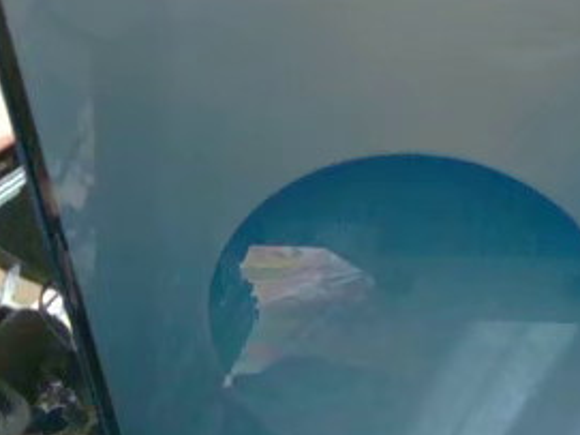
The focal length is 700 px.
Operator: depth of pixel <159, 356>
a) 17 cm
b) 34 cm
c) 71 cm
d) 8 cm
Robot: d
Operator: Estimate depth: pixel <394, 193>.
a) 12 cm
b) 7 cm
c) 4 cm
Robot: b
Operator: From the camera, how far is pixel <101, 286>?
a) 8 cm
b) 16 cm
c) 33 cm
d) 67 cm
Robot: a
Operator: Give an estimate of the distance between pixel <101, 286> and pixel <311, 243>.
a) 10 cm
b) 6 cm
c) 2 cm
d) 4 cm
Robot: c
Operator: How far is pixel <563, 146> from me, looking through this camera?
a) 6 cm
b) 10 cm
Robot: a
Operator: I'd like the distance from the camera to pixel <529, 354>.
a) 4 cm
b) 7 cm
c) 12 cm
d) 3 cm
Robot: b
